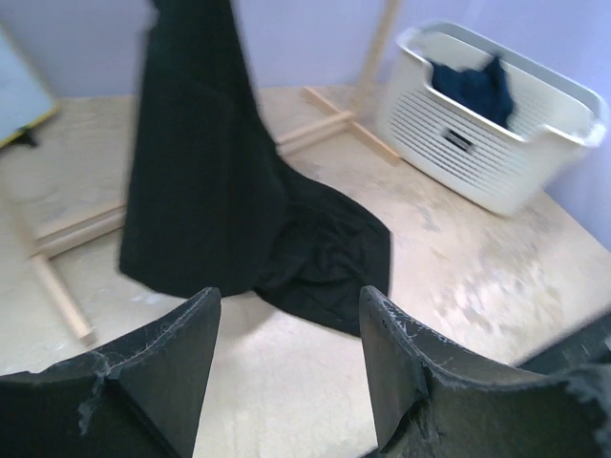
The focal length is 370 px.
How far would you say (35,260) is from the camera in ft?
1.41

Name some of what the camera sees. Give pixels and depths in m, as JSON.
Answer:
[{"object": "white laundry basket", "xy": [477, 143], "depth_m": 0.641}]

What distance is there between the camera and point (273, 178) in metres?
0.30

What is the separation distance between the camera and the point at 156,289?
32.8 cm

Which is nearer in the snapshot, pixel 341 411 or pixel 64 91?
pixel 341 411

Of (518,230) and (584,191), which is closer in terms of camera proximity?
(518,230)

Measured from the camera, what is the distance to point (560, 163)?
60.5 centimetres

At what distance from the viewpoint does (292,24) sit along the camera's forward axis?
2.447ft

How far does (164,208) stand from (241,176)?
0.190ft

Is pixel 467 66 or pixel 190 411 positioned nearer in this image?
pixel 190 411

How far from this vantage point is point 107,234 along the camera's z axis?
500 millimetres

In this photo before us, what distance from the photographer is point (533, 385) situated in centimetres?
4.1

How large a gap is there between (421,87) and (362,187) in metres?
0.20

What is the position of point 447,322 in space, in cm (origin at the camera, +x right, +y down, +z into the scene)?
(19.8, 13.0, 53.4)

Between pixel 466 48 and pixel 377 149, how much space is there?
0.31m

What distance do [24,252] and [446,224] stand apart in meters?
0.64

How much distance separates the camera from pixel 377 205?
0.66m

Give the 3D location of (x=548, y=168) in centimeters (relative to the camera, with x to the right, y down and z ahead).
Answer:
(39.7, -10.6, 61.2)
